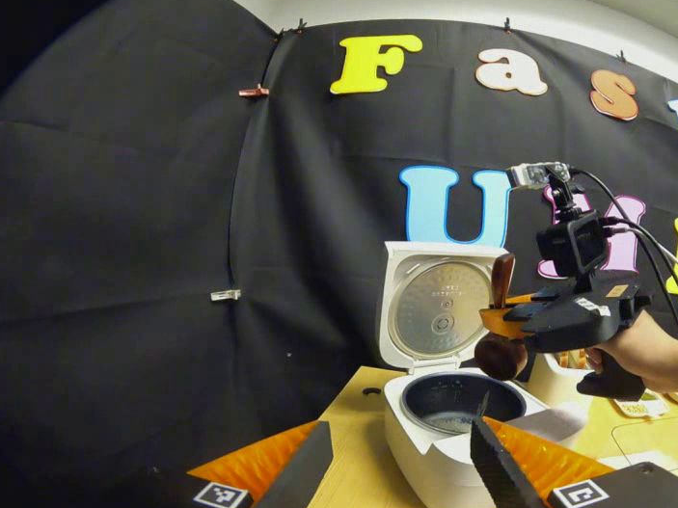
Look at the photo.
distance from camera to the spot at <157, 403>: 62 centimeters.
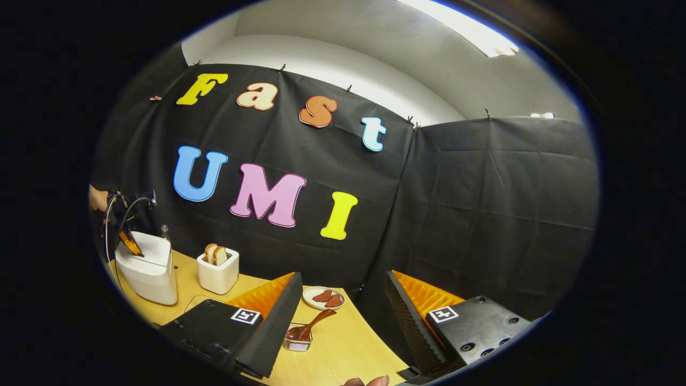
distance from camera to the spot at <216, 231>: 72 centimeters.
